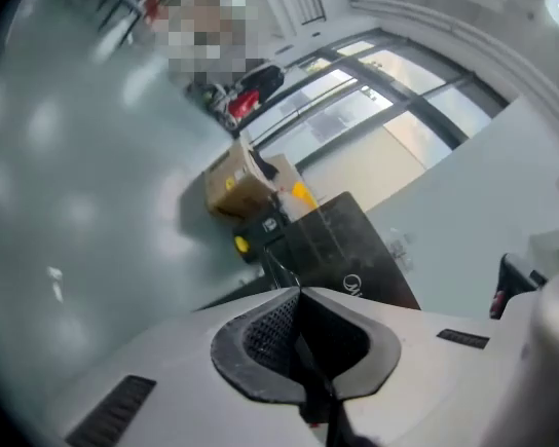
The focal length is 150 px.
The segment joining the spot at pixel x=336, y=141 and the cardboard box @ x=233, y=187 has a length of 1.46m.
Subtracting the depth of the cardboard box @ x=233, y=187 from that of the spot at pixel x=333, y=160 gives 0.69m.
Of the pair the spot at pixel x=195, y=196 and the spot at pixel x=211, y=148, the one farther out is the spot at pixel x=211, y=148.
